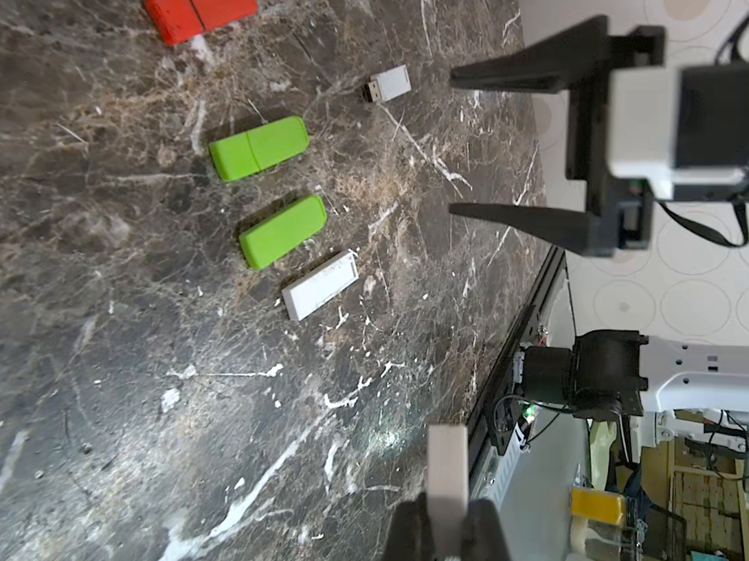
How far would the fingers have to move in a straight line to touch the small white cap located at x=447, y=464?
approx. 14 millimeters

